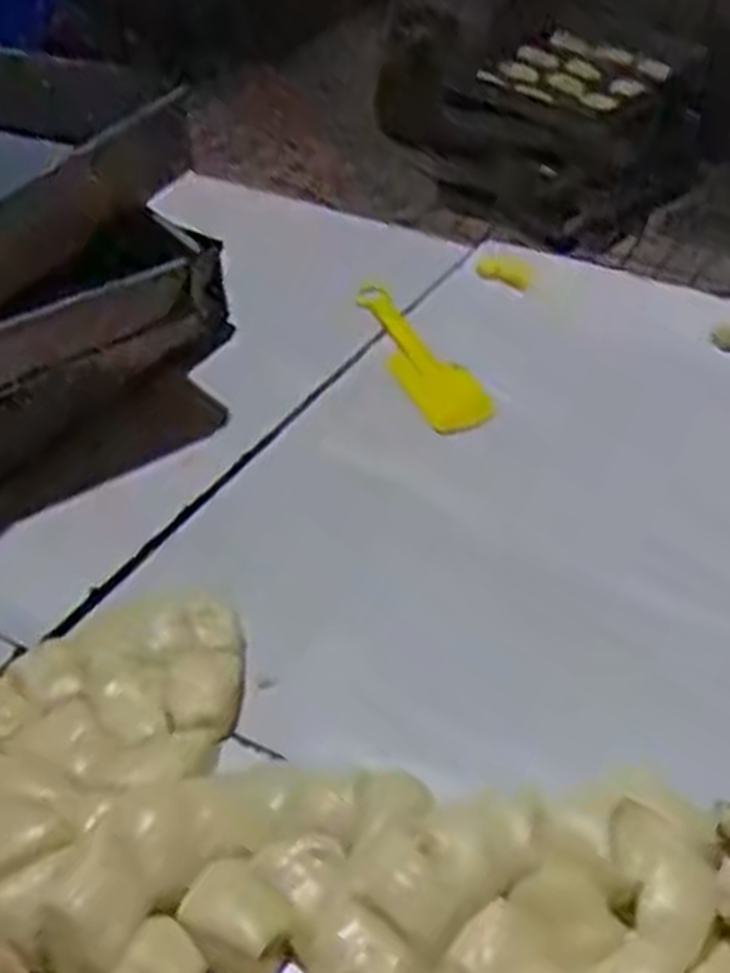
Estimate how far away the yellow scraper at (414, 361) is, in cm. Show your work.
Endpoints: (357, 293), (486, 421)
Actual size ~ 12.9 cm
Size in the image = sqrt((486 - 357)**2 + (421 - 293)**2) = 182 px
Focal length ~ 1170 px
Distance = focal length * actual size / size in the image = 1170 * 12.9 / 182 = 82.9 cm
